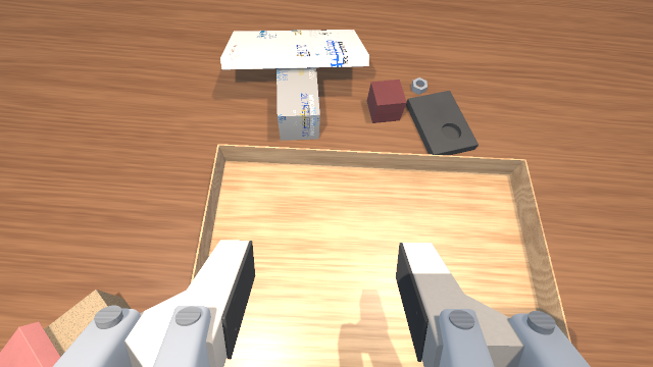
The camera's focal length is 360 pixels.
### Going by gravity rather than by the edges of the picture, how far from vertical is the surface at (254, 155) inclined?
0°

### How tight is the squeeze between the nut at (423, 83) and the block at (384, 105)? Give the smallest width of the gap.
3.0 centimetres

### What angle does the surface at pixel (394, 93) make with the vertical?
90°

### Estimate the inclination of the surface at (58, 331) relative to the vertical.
90°

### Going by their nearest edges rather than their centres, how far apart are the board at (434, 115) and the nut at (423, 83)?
1.1 centimetres

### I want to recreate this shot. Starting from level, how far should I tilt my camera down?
64°

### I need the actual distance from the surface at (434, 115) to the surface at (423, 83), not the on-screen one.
5.8 centimetres

